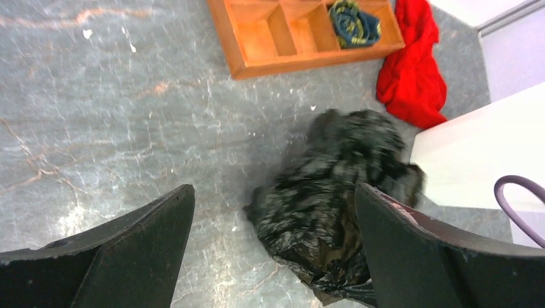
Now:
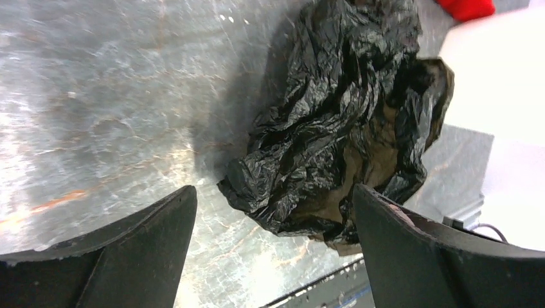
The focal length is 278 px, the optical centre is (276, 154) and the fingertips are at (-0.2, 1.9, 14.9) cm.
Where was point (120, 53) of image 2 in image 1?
[196, 151]
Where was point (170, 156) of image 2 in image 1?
[216, 209]
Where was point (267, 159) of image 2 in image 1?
[277, 195]
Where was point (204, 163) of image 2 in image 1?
[237, 216]
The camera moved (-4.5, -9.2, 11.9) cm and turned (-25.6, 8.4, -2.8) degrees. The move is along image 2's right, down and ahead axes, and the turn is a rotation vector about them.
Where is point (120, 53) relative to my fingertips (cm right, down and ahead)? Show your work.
Same point in image 1: (196, 151)
Lens distortion: small
Without the rotation = (196, 151) rotated by (25.6, -8.4, 2.8) degrees = (139, 6)
Disparity in y = 6 - 53 = -47 px
Pixels from centre = 6 - 154 = -148 px
Depth = (focal length · move down - pixels from centre · move ahead) / disparity = (278 · (-9.2) - (-148) · 11.9) / (-47) = (-2557.6 - (-1761.2)) / (-47) = -796.4 / (-47) = 16.9 cm
Right of the camera ≈ -9.6 cm
Down from the camera ≈ -6.3 cm
From the fingertips = (right, down, depth) - fingertips = (-9.6, -6.3, 16.9) - (-0.2, 1.9, 14.9) = (-9.4, -8.2, 2.0) cm
Is that point where the fingertips would close? no
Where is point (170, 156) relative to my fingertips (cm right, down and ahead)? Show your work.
Same point in image 1: (216, 209)
Lens distortion: small
Without the rotation = (216, 209) rotated by (25.6, -8.4, 2.8) degrees = (170, 78)
Disparity in y = 78 - 156 = -78 px
Pixels from centre = 78 - 154 = -76 px
Depth = (focal length · move down - pixels from centre · move ahead) / disparity = (278 · (-9.2) - (-76) · 11.9) / (-78) = (-2557.6 - (-904.4)) / (-78) = -1653.2 / (-78) = 21.2 cm
Right of the camera = (x - centre x) · depth / focal length = (170 - 276) · 21.2 / 278 = -8.1 cm
Down from the camera = (y - centre y) · depth / focal length = (156 - 154) · 21.2 / 278 = 0.2 cm
From the fingertips = (right, down, depth) - fingertips = (-8.1, 0.2, 21.2) - (-0.2, 1.9, 14.9) = (-7.9, -1.7, 6.3) cm
Is that point where the fingertips would close? no
